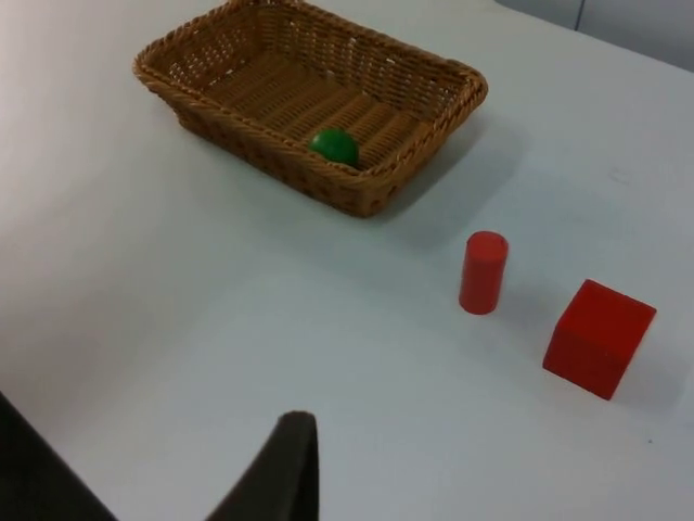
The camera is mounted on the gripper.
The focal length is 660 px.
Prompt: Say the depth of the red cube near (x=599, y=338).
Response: Its depth is about 40.5 cm.

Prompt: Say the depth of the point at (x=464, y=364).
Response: Its depth is about 45.9 cm.

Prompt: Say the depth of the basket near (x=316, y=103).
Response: Its depth is about 65.7 cm.

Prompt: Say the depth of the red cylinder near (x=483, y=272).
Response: Its depth is about 45.2 cm.

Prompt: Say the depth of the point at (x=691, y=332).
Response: Its depth is about 46.9 cm.

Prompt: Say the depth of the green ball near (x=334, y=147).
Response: Its depth is about 54.0 cm.

